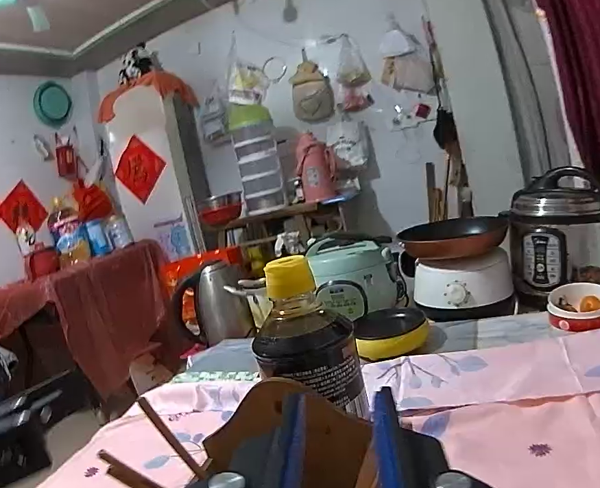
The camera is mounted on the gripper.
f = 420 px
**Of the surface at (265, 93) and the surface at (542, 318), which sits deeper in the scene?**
surface at (265, 93)

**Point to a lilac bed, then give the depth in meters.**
No lilac bed visible

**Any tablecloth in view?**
Yes

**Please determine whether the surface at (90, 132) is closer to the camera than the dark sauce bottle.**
No

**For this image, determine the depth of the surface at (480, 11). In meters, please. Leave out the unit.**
1.89

